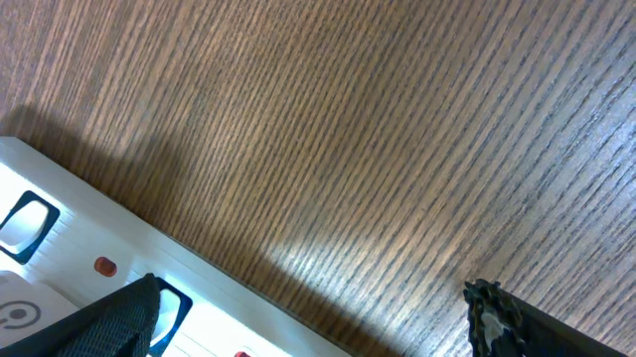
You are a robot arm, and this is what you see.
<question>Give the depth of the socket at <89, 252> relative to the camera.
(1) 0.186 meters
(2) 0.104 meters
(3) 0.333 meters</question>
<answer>2</answer>
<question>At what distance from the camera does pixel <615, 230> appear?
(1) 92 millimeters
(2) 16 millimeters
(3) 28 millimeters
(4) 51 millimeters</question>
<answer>1</answer>
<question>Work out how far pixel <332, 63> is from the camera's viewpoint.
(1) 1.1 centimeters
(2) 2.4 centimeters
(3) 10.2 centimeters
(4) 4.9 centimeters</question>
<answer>3</answer>
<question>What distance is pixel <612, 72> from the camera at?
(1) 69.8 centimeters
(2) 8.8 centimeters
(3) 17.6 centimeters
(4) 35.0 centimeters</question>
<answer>2</answer>
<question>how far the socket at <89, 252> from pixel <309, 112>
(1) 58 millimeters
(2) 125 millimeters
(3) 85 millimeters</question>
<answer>3</answer>
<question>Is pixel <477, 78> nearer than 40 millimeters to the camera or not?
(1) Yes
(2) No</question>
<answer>2</answer>
